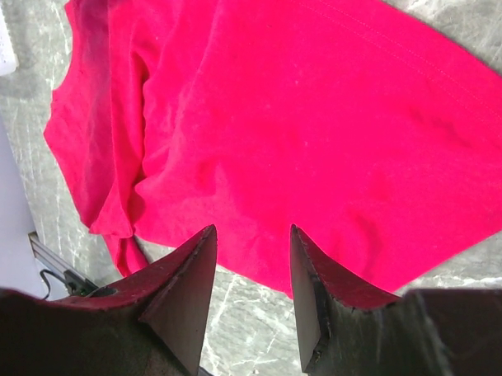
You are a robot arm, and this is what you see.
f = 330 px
How far in the gripper's pointing direction does the red cloth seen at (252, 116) lie beyond the fingertips in cm?
13.7cm
